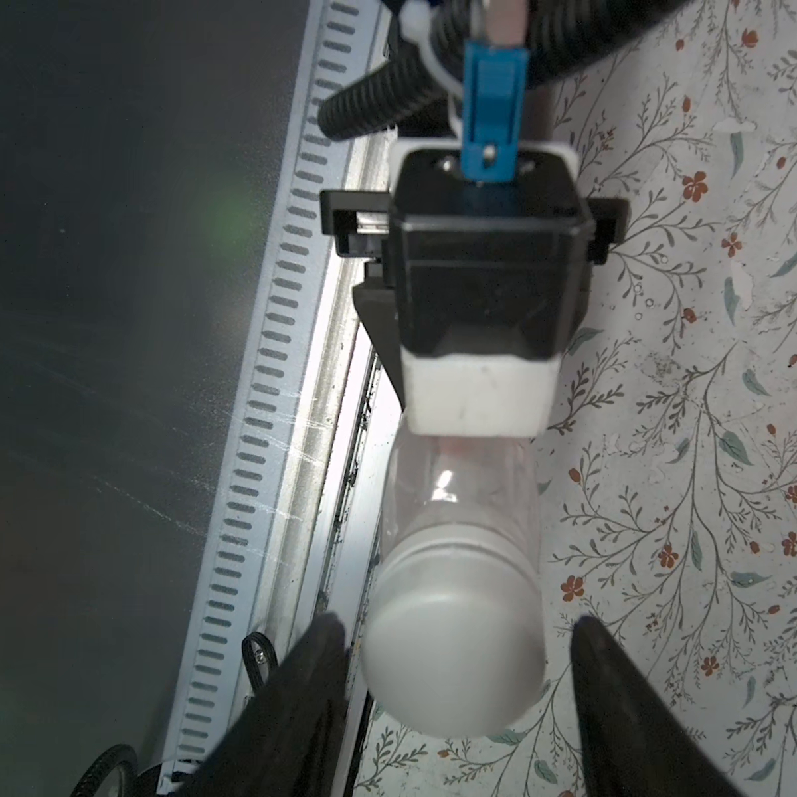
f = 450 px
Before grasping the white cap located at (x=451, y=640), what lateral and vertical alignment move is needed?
Left by 0.2 centimetres, up by 0.9 centimetres.
